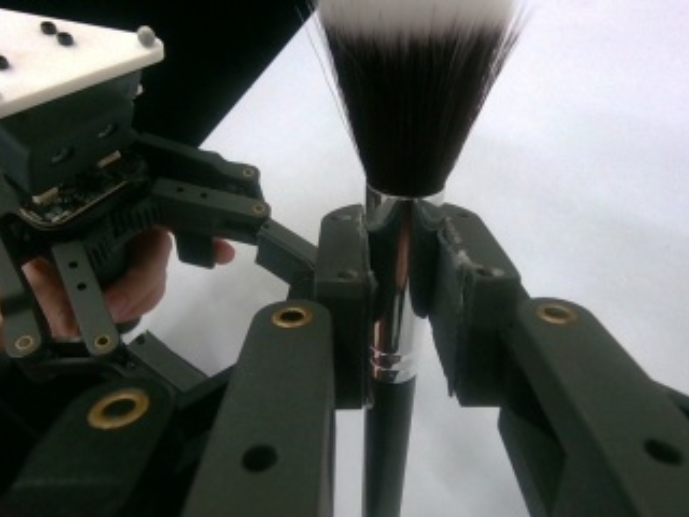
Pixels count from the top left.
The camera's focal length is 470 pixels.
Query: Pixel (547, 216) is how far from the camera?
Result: 8.2 inches.
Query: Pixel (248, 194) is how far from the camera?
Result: 8.5 inches.
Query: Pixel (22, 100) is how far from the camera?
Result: 5.3 inches.
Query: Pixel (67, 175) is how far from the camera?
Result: 6.9 inches.
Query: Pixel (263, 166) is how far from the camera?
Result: 15.2 inches.
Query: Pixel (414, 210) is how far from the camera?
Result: 3.4 inches.
